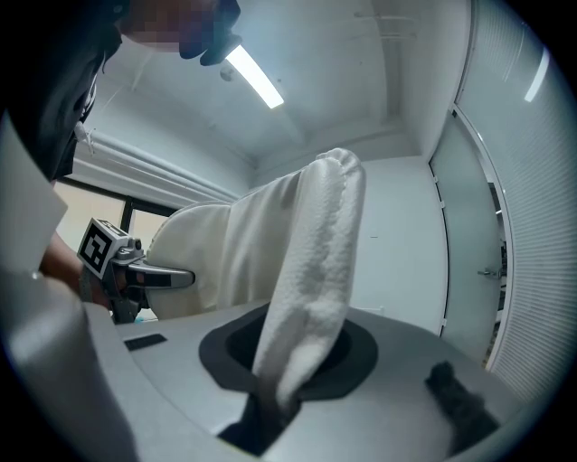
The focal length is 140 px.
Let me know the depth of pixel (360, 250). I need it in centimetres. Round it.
Pixel (360, 250) sits 162 centimetres from the camera.
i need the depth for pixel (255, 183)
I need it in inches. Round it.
Along the camera's viewing axis, pixel (255, 183) is 114 inches out.
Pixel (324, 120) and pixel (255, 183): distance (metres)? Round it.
The real-world distance between pixel (324, 120) and pixel (255, 183) is approximately 1.87 metres.
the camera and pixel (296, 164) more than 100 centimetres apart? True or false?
True
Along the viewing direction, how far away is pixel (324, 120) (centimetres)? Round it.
Pixel (324, 120) has a depth from the camera of 202 centimetres.
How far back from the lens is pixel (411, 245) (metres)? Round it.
Looking through the camera, pixel (411, 245) is about 1.30 metres away.
